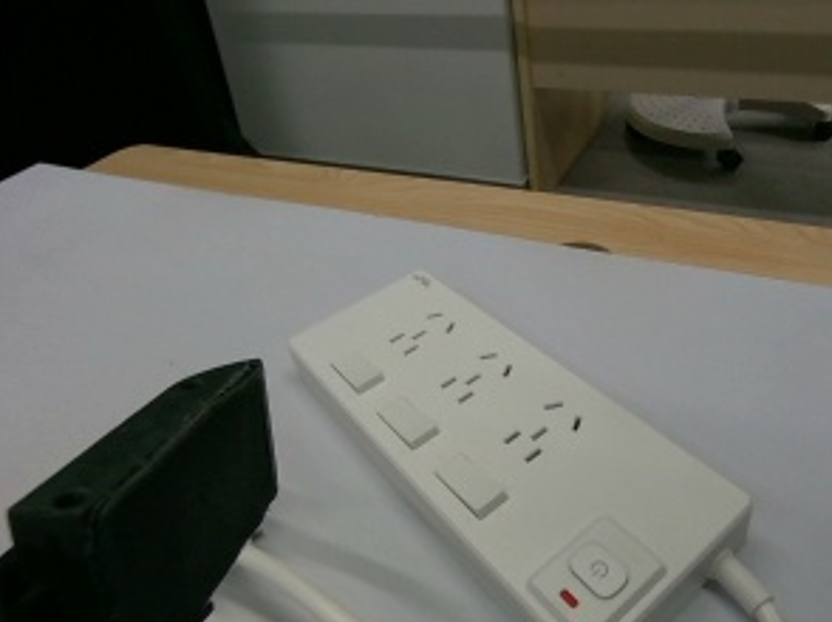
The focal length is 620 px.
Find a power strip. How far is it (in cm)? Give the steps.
Pixel: (516, 453)
Endpoints: (435, 525), (581, 379)
Size in pixels = √((581 − 435)² + (525 − 379)²) = 206 px
True size ≈ 8.7 cm
Distance = focal length × true size ÷ size in pixels = 620 × 8.7 ÷ 206 = 26.2 cm
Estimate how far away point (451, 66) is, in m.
1.462
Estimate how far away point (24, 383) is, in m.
0.345
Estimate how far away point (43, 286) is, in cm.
42.3
